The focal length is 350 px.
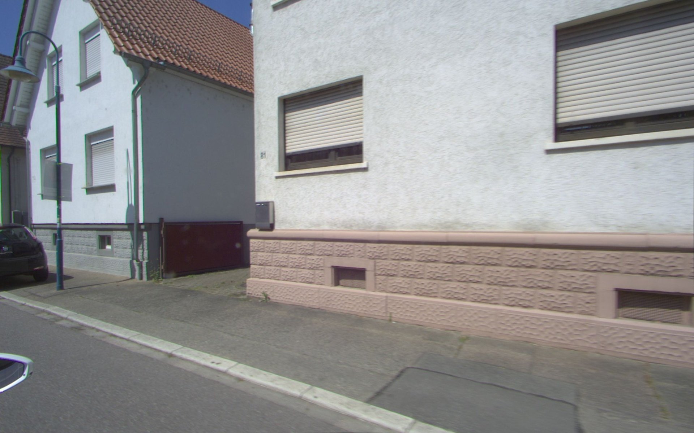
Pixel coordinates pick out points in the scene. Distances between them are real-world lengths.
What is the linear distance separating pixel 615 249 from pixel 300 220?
4.34m

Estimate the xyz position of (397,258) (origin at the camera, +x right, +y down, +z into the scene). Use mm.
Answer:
(714, 480, 5035)

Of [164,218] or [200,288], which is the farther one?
[164,218]

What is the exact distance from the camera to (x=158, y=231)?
8.87 meters

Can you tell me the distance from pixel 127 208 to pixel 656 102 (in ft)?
34.0

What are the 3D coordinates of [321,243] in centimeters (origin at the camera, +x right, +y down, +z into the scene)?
(-41, 32, 575)

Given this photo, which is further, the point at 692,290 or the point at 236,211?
the point at 236,211

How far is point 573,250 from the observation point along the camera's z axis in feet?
12.8

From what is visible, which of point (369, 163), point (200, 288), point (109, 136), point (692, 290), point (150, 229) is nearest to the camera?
point (692, 290)

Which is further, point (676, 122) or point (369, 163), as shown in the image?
point (369, 163)

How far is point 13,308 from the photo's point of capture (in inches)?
252

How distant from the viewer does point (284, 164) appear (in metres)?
6.38

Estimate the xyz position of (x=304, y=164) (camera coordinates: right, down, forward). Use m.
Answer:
(-0.76, -1.00, 6.24)

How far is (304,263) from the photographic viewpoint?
5928 millimetres

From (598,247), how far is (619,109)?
1.45m

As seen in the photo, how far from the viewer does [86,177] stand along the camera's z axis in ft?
34.0

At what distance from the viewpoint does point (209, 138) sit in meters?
10.0

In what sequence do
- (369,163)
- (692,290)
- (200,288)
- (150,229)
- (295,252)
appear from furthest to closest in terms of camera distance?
(150,229), (200,288), (295,252), (369,163), (692,290)

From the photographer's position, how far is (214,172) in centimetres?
1016

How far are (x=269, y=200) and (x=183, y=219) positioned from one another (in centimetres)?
416

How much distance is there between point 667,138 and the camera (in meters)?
3.49

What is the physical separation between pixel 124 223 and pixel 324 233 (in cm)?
650

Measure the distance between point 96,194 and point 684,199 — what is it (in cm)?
1226
